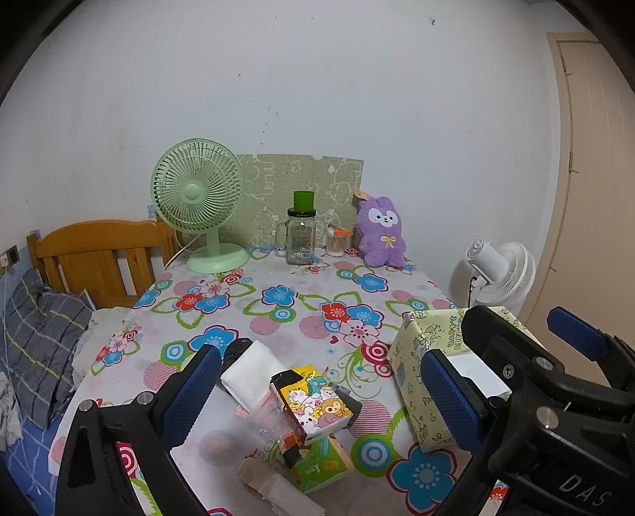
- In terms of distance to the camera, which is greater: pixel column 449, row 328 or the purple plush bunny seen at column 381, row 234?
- the purple plush bunny seen at column 381, row 234
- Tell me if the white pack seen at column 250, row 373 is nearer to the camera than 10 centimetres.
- no
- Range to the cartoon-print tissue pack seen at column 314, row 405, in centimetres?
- around 20.2 centimetres
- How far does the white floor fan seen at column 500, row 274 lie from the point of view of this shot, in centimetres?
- around 68.6 centimetres
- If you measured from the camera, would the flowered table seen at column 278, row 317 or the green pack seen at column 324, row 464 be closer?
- the green pack
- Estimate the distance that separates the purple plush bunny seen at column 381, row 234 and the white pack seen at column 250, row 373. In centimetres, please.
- around 52.5 centimetres
